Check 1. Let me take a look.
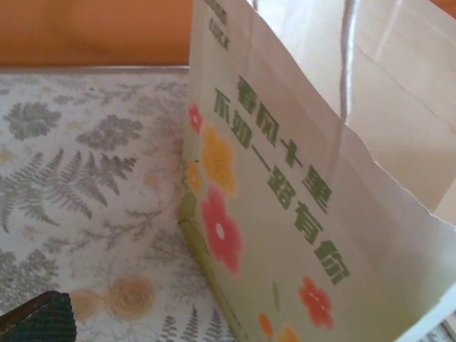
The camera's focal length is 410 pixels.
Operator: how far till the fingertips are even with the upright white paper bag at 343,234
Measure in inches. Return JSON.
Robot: {"answer_in": 2.7}
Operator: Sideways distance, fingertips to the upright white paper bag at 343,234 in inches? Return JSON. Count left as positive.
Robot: {"left_in": -1.3}
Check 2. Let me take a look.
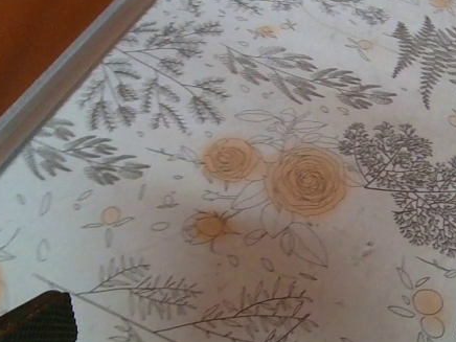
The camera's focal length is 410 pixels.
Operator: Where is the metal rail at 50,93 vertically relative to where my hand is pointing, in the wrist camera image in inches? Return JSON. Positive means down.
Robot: {"down_in": -0.1}
